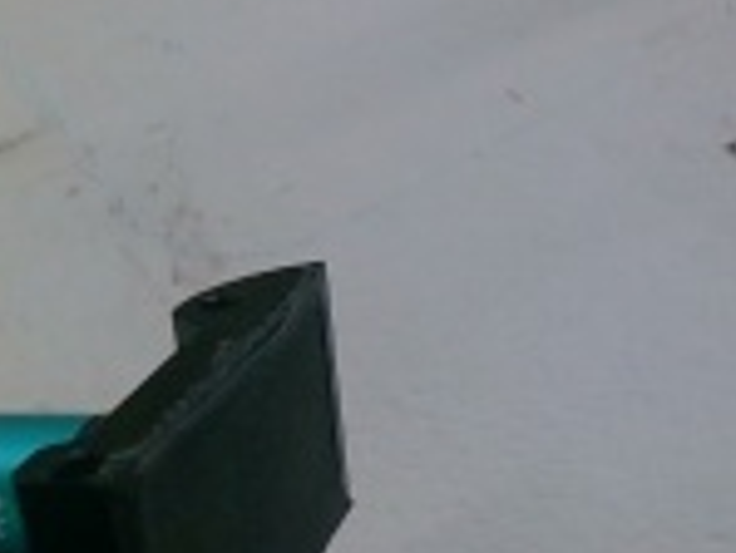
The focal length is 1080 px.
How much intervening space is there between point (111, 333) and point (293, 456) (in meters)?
0.14

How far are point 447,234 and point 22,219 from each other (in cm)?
9.6

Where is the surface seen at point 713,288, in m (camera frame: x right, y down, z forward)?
(0.069, 0.002, 0.207)

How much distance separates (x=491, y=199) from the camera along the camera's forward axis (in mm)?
239

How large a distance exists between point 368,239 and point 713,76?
0.311ft

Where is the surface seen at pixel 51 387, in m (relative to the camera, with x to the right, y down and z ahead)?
(-0.058, 0.022, 0.226)

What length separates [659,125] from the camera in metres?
0.25

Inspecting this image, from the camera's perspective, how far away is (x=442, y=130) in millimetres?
260

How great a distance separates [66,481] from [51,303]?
0.575 ft

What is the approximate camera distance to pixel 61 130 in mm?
287

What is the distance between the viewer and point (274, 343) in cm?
9.3

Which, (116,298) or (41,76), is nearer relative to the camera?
(116,298)

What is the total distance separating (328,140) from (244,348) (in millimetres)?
179

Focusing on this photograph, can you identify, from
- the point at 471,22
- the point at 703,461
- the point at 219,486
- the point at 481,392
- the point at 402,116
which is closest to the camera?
the point at 219,486

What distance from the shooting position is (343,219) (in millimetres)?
244

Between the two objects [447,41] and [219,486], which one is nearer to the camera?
[219,486]

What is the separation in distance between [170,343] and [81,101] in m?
0.09

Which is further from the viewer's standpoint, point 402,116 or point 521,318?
point 402,116

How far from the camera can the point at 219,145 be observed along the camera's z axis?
0.27 m

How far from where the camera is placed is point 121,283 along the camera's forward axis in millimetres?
243

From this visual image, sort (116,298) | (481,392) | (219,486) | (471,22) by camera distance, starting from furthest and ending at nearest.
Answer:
(471,22) → (116,298) → (481,392) → (219,486)

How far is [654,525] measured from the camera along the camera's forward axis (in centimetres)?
17.4

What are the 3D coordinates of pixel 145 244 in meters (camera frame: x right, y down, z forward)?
(-0.046, -0.007, 0.251)
